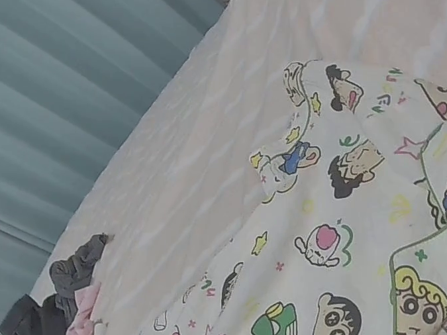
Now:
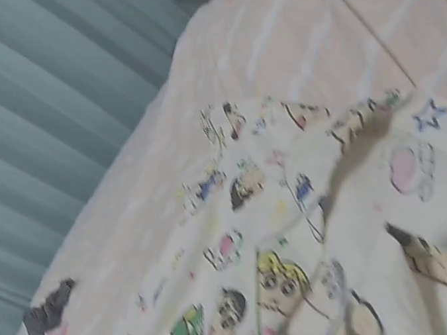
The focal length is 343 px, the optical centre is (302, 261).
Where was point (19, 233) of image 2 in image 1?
[44, 176]
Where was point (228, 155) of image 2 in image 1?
[323, 126]
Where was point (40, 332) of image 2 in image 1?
[68, 289]
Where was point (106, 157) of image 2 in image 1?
[140, 102]
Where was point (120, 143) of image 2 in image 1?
[156, 88]
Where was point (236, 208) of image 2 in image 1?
[341, 195]
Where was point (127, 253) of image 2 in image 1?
[177, 218]
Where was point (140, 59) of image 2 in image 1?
[182, 0]
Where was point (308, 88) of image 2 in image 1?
[440, 67]
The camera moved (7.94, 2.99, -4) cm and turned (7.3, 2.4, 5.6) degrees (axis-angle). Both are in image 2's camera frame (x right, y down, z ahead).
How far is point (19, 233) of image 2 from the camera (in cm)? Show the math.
In image 1: (44, 176)
Lens distortion: too large to triangulate
Depth ≈ 127.6 cm
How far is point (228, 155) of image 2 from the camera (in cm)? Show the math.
In image 1: (323, 126)
Lens distortion: too large to triangulate
Depth ≈ 37.1 cm
